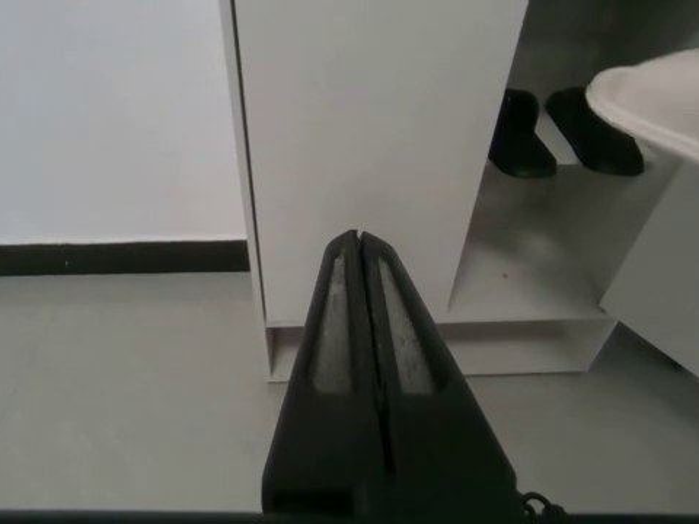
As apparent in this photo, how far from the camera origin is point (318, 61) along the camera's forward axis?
1.477ft

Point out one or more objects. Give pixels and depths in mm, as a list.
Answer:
- floor (74, 393): 755 mm

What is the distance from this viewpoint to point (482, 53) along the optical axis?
468 mm

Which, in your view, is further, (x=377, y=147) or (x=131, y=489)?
(x=131, y=489)

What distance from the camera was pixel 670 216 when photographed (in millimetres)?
624

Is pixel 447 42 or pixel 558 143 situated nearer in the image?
pixel 447 42

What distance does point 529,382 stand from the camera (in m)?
0.841

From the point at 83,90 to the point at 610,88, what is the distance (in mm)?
728

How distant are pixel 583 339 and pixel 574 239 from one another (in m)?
0.176

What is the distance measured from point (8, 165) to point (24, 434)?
0.461 meters

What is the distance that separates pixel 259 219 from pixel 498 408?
0.518m

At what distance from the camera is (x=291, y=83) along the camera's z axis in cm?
46.1

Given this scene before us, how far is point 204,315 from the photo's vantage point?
894mm

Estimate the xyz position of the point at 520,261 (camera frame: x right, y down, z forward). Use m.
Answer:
(0.291, -0.001, 0.833)

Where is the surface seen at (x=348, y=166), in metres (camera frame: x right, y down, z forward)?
(-0.003, -0.105, 0.529)

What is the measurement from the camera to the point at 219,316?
89.4 cm

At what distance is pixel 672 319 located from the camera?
669 millimetres

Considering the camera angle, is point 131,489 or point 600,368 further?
point 600,368
